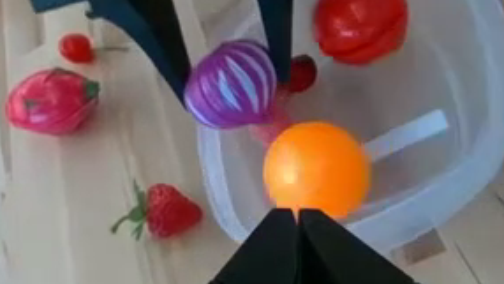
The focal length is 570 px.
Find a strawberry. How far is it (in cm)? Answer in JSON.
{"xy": [161, 212], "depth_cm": 34.2}
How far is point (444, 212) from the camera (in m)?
0.289
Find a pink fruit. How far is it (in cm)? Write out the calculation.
Pixel: (46, 97)
Edges: (11, 91), (92, 111)
Apparent size = √((92 - 11)² + (111 - 91)²) = 83 px
Real size ≈ 5.7 cm
Depth = focal length × real size / apparent size = 570 × 5.7 / 83 = 39.1 cm
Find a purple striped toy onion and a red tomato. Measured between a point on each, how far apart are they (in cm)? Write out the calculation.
Purple striped toy onion: pixel (233, 83), depth ≈ 27.9 cm
Red tomato: pixel (363, 16), depth ≈ 30.2 cm
Offset across the image ≈ 7.8 cm
Depth offset = 30.2 - 27.9 = 2.3 cm
Distance = √(offset across the image² + depth offset²) = √(7.8² + 2.3²) = 8.1 cm
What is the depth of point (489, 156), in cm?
28.9
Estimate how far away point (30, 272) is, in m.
0.381
